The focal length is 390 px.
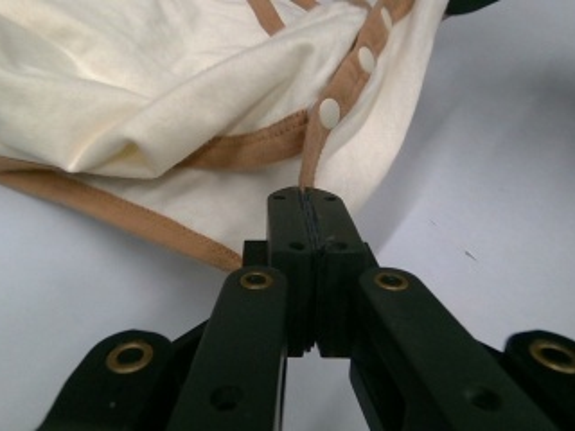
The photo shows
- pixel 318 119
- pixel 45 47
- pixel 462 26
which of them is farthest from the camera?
pixel 462 26

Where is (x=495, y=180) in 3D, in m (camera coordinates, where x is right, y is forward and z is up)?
(0.097, 0.185, 0.016)

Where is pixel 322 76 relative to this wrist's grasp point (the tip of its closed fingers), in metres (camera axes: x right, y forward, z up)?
(0.004, 0.000, 0.048)

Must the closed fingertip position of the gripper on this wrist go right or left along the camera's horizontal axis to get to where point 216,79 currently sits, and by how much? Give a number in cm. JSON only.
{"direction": "left", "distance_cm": 2.5}

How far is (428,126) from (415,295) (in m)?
0.15

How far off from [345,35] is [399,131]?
3.4 centimetres

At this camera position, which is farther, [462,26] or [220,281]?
[462,26]

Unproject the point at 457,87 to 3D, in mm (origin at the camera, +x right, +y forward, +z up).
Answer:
(93, 216, 70)

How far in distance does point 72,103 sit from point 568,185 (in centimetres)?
21.6

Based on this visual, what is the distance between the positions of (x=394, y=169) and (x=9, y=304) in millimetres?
155

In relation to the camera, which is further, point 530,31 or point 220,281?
point 530,31

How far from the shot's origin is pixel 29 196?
0.14 metres

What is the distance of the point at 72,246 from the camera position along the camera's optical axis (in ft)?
0.43

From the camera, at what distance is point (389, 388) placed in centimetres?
6.7

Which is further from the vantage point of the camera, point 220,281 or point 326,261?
point 220,281

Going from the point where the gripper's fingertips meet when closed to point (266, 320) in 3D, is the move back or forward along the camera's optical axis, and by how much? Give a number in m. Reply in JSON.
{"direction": "back", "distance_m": 0.051}

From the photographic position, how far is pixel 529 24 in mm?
265

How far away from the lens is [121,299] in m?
0.13

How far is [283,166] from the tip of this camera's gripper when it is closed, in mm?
30

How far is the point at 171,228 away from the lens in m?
0.12

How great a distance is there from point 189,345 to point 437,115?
179 mm

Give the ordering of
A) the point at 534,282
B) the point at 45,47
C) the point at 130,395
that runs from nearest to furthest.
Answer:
the point at 130,395 < the point at 45,47 < the point at 534,282

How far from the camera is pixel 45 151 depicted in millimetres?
113

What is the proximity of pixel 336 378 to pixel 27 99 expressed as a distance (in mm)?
130

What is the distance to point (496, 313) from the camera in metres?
0.15

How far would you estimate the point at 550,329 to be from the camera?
0.491 ft

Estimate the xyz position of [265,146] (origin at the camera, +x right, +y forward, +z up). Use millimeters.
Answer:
(-7, 121, 21)
